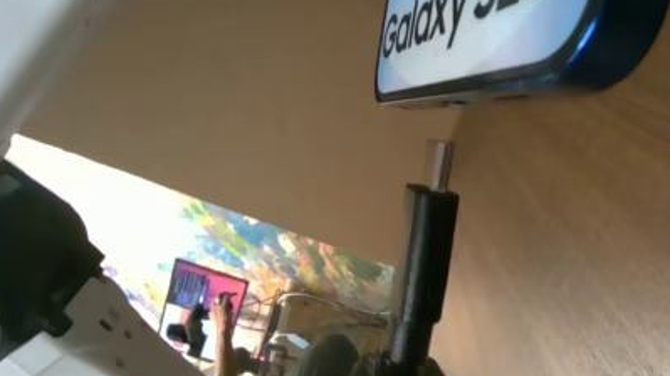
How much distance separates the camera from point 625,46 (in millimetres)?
48

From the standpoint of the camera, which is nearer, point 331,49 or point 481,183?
point 481,183

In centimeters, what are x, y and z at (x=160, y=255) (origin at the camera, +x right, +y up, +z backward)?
(-66.2, -26.1, -220.7)

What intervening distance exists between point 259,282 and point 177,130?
1472 millimetres

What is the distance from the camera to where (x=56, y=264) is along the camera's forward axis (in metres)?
0.313

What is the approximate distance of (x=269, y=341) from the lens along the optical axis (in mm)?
2028

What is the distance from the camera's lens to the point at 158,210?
2.165m

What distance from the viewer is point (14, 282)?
11.31 inches

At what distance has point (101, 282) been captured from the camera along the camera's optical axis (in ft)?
1.097

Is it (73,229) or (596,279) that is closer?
(73,229)

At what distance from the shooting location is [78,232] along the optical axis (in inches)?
13.22

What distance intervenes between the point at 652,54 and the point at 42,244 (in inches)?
16.45

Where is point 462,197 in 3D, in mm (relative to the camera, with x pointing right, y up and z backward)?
(165, -12, -687)

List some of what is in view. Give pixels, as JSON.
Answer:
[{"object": "thin black charger cable", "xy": [423, 252]}]

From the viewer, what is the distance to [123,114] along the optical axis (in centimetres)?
82.4

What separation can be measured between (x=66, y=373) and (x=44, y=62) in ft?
0.535

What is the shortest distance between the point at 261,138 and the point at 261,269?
4.743 ft

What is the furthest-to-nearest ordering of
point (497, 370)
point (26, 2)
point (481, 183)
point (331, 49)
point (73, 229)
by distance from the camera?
1. point (331, 49)
2. point (481, 183)
3. point (497, 370)
4. point (73, 229)
5. point (26, 2)
